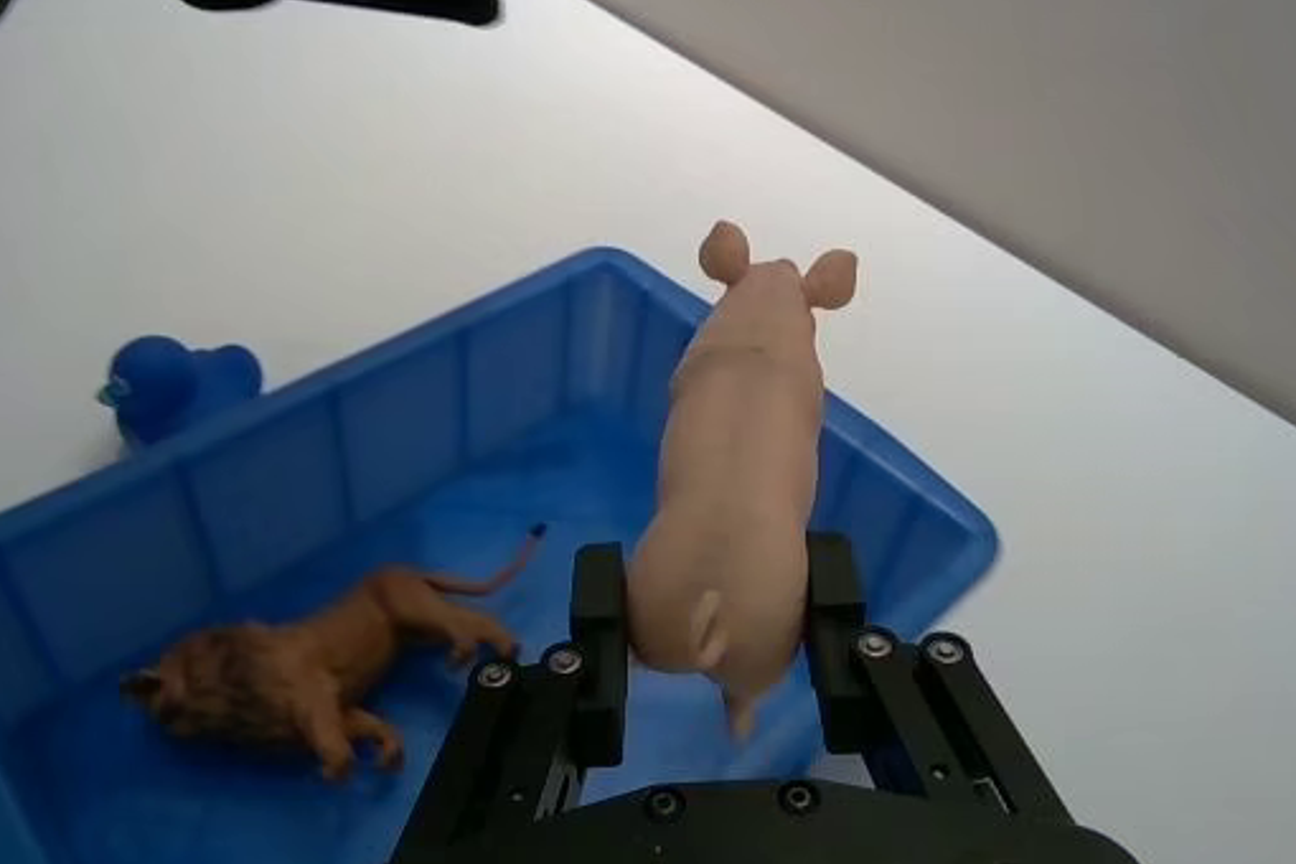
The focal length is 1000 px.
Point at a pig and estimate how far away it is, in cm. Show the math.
Position in the image: (720, 560)
Edges: (662, 464), (810, 497)
Apparent size = sqrt((810 - 662)^2 + (497 - 464)^2) = 152 px
Real size ≈ 2.6 cm
Depth = focal length * real size / apparent size = 1000 * 2.6 / 152 = 17.1 cm
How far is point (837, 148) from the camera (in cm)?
60.4
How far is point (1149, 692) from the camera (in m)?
0.339
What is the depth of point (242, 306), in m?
0.429
